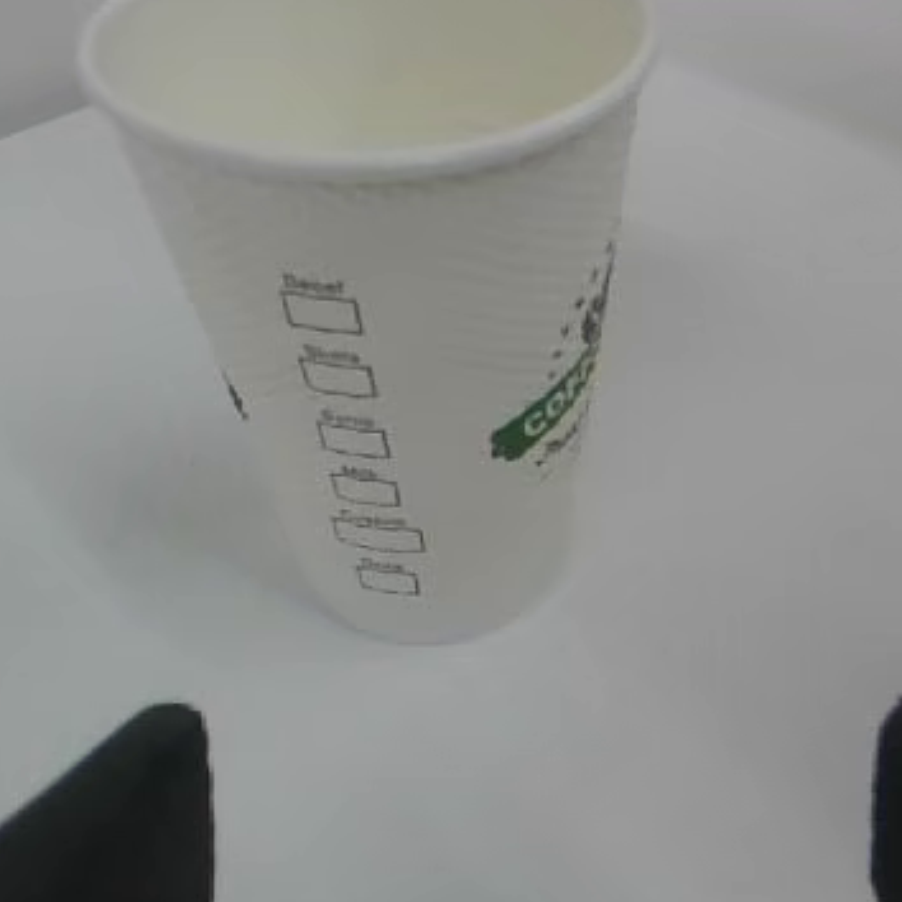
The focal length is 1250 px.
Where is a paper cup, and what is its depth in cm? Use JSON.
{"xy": [375, 113], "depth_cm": 23.7}
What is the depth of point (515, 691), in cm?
24.6
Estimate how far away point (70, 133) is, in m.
0.423
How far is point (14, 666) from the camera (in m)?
0.255
